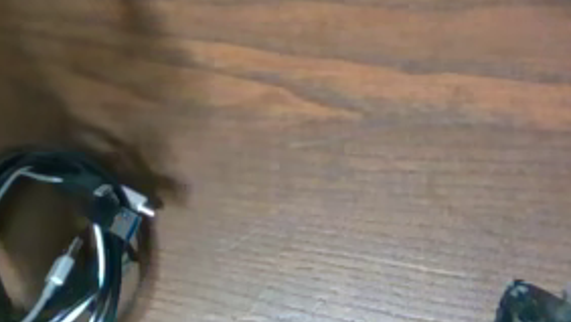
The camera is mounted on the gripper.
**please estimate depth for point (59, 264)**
304mm.

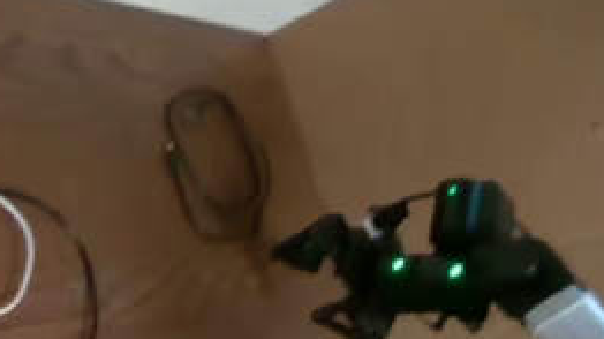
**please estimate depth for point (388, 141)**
1073mm.

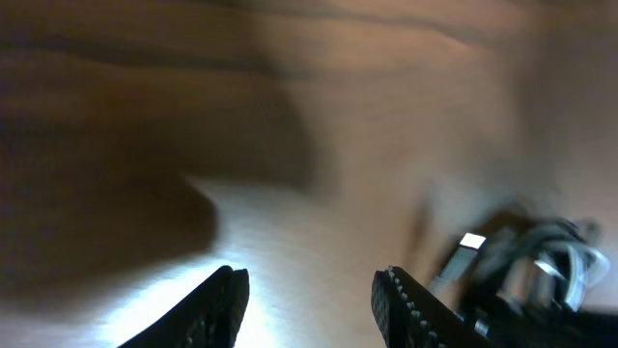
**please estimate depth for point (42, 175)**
78mm.

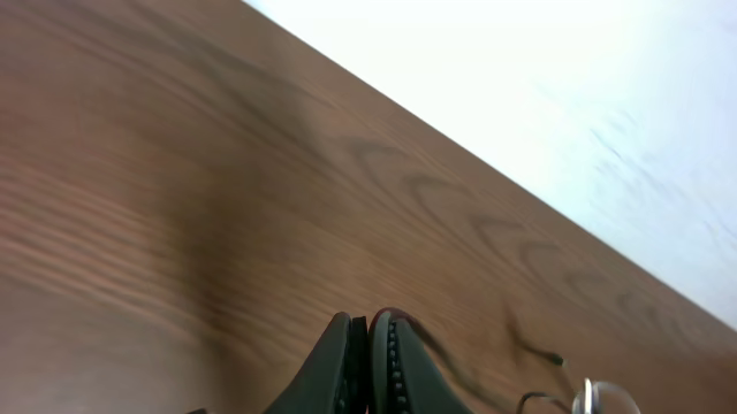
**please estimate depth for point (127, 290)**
297mm.

